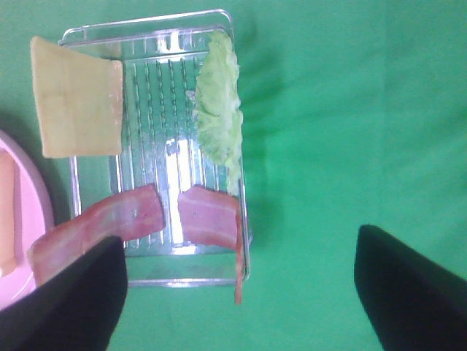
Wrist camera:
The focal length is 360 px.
Which is closer to the end-of-arm tool, the cheese @ (78, 87) or the plate @ (33, 208)? -> The cheese sits closer.
